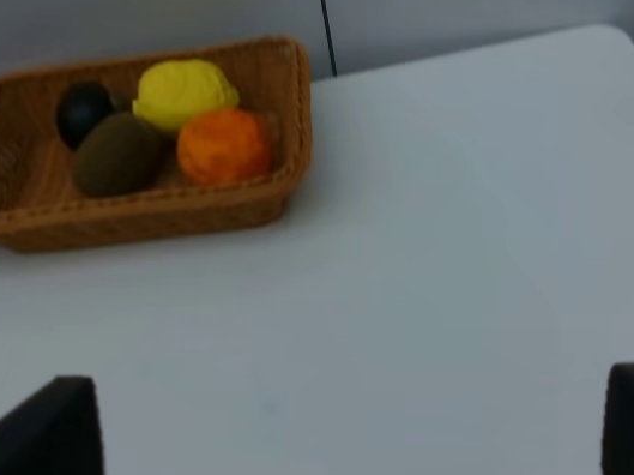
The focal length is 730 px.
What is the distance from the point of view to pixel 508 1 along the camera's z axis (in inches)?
26.17

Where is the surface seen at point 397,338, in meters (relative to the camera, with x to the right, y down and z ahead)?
(0.054, 0.068, 0.494)

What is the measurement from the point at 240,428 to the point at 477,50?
0.412m

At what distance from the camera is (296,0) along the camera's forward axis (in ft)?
2.138

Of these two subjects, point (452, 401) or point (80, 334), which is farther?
point (80, 334)

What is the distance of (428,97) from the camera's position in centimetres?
64.6

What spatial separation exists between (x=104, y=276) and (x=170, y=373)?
11.1cm

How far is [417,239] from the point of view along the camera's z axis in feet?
1.790

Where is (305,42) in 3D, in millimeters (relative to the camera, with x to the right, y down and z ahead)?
(-11, -184, 687)

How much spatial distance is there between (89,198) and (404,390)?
0.971ft

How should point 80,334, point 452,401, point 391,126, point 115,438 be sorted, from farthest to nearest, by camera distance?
1. point 391,126
2. point 80,334
3. point 452,401
4. point 115,438

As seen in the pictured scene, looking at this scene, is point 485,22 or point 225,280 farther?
point 485,22

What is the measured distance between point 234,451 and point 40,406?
0.372m

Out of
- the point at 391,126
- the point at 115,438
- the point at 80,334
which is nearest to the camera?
the point at 115,438

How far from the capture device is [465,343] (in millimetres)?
484

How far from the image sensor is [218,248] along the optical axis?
1.869 feet

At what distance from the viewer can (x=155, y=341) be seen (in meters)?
0.524

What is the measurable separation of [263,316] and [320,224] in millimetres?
90

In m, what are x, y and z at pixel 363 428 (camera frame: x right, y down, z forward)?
(0.029, 0.118, 0.456)

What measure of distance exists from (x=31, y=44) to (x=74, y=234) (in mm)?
211

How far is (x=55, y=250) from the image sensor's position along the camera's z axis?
23.30 inches

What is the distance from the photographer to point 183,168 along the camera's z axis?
0.564 m
